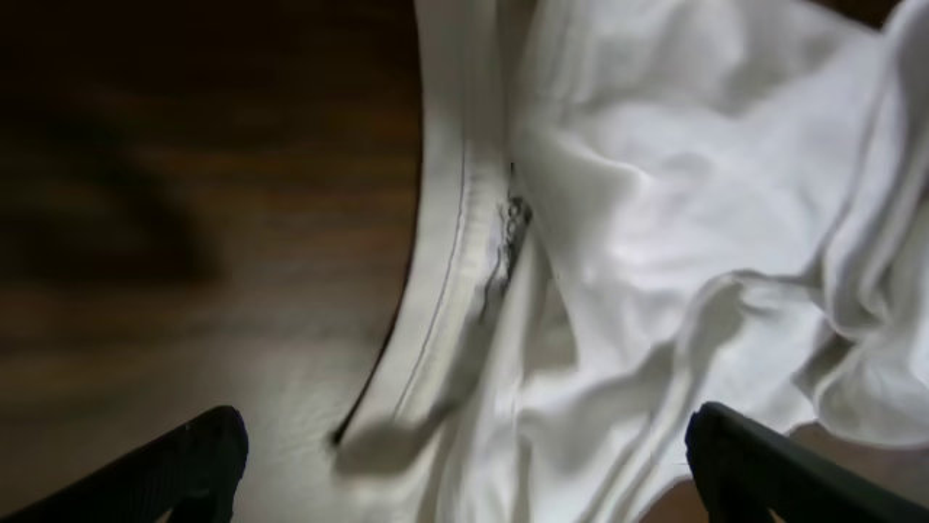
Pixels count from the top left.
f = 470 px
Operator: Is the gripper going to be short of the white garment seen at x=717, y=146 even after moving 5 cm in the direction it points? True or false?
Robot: true
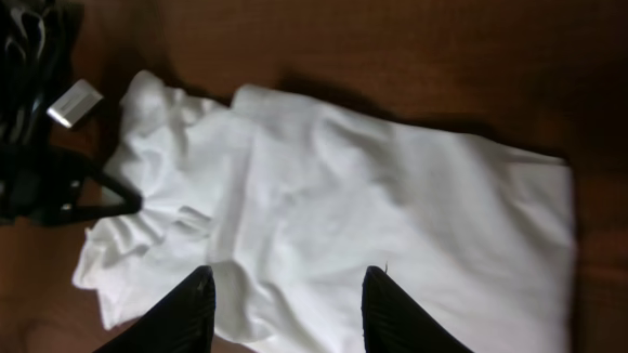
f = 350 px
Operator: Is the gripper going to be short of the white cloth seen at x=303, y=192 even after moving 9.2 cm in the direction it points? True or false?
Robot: true
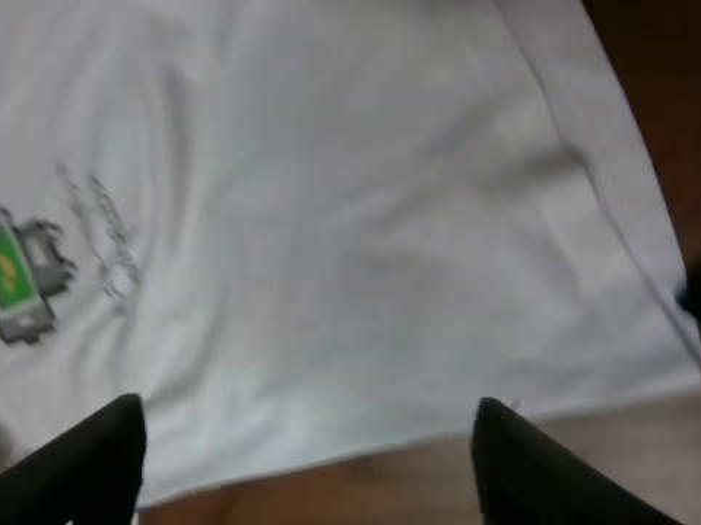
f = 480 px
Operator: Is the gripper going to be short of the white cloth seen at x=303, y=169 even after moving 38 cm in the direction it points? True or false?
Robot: false
